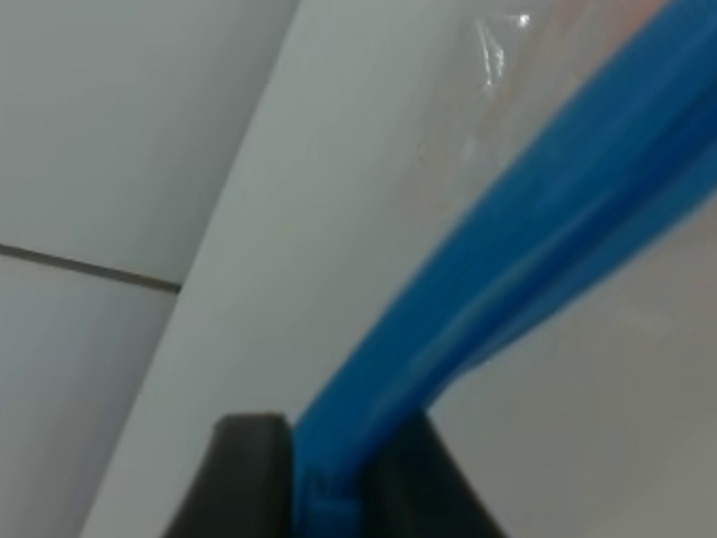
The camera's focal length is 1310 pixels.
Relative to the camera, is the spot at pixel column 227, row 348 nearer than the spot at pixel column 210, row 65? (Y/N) Y
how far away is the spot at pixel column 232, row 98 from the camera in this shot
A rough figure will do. 43 centimeters
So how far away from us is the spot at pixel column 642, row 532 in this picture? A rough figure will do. 23 centimeters
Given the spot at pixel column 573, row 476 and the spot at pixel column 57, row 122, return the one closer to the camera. the spot at pixel column 573, row 476
